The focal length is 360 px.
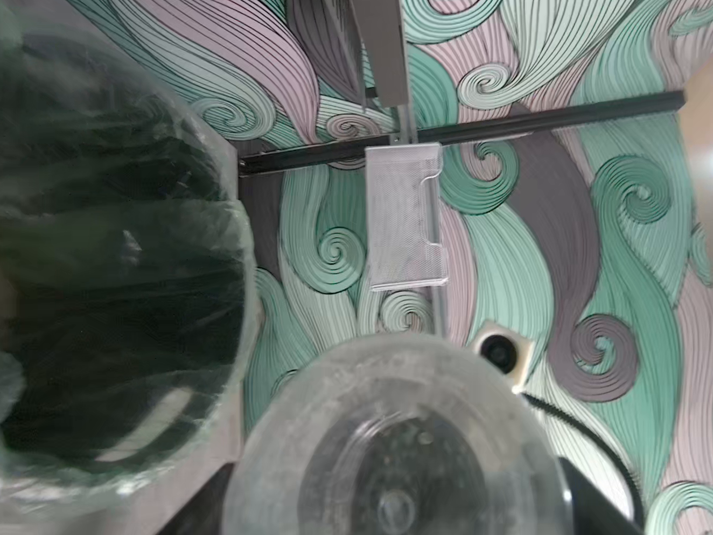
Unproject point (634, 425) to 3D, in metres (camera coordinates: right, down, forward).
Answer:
(0.533, 0.284, 0.642)

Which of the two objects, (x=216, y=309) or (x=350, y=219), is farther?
(x=350, y=219)

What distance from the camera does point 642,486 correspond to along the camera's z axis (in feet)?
2.057

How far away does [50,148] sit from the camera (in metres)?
0.250

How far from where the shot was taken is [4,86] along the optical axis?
0.575 ft

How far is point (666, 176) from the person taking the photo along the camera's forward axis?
684 mm

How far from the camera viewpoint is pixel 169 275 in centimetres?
29.2

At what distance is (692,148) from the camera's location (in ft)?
2.255

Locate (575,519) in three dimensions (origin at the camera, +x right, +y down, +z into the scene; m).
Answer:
(0.052, 0.056, 0.081)

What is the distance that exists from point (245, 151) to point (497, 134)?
1.823ft

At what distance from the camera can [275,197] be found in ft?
2.818

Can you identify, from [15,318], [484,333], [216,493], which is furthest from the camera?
[15,318]

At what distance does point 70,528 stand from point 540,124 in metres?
0.930

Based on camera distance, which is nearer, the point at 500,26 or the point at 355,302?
the point at 500,26

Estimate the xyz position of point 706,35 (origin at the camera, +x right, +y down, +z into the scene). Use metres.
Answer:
(0.597, -0.371, 0.559)

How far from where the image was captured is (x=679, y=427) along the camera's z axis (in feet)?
2.053

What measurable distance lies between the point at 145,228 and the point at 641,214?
0.843m

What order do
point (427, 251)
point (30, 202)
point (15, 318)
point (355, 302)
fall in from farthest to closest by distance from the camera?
1. point (355, 302)
2. point (427, 251)
3. point (15, 318)
4. point (30, 202)

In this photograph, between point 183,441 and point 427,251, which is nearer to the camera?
point 183,441

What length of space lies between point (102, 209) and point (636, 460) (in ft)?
2.890

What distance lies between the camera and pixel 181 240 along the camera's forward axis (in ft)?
0.931

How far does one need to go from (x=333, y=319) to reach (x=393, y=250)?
0.205 metres

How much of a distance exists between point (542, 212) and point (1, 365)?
790 millimetres
